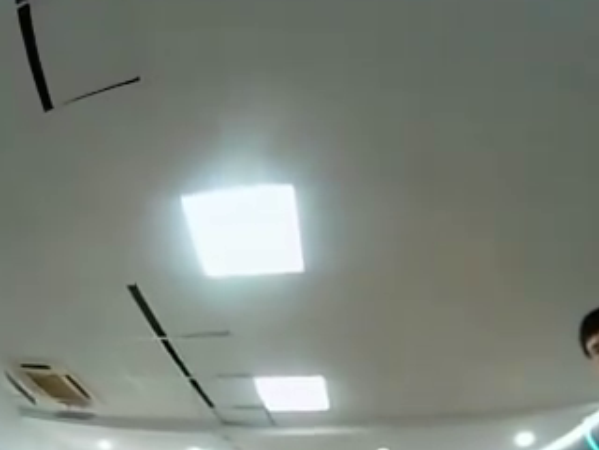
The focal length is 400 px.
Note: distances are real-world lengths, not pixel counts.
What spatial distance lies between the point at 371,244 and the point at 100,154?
1519mm

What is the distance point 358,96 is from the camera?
1590 mm

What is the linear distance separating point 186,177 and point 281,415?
2608 mm

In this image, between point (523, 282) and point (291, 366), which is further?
point (291, 366)

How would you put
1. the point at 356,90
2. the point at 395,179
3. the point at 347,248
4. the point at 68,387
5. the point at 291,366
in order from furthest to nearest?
the point at 68,387 > the point at 291,366 > the point at 347,248 > the point at 395,179 > the point at 356,90

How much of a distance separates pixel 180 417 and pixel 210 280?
2242mm

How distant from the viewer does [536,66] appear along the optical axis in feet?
4.439

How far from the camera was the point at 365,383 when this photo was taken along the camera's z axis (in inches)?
119.08

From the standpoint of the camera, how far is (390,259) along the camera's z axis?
2.156 metres

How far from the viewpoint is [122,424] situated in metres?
3.795

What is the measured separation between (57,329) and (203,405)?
159.9 centimetres

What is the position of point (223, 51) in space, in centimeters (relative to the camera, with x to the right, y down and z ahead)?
(-33.5, -71.9, 151.0)

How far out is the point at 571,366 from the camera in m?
2.748

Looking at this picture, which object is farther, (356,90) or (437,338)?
(437,338)

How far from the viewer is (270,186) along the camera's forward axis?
191.0 cm

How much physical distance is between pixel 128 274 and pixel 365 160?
1613 millimetres

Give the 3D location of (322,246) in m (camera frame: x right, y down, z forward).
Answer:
(0.126, 0.116, 2.139)

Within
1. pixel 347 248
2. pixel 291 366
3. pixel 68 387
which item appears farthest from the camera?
pixel 68 387

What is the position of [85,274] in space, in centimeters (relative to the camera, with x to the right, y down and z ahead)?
(-145.3, 24.2, 238.1)

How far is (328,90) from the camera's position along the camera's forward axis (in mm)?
1593

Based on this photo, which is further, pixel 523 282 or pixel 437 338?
pixel 437 338

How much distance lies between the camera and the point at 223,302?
2499mm

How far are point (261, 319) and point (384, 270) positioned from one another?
0.904 metres
